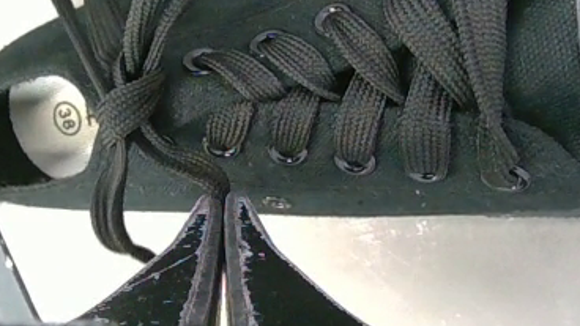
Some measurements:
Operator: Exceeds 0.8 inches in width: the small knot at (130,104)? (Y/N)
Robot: N.
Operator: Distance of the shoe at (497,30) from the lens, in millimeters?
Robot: Approx. 122 millimeters.
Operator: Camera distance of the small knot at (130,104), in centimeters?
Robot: Approx. 13.7 centimeters.
